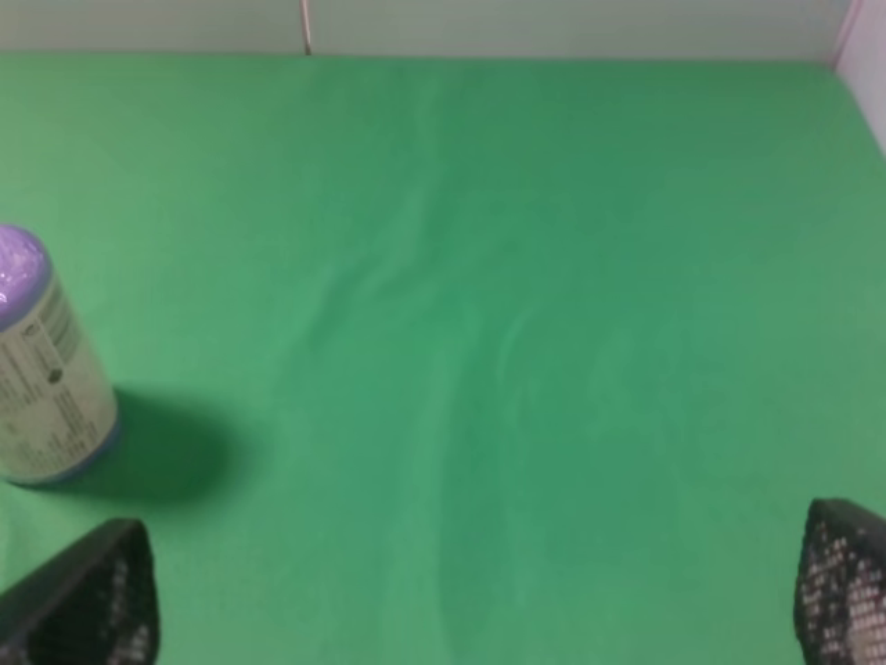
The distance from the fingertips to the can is 11.9 inches.
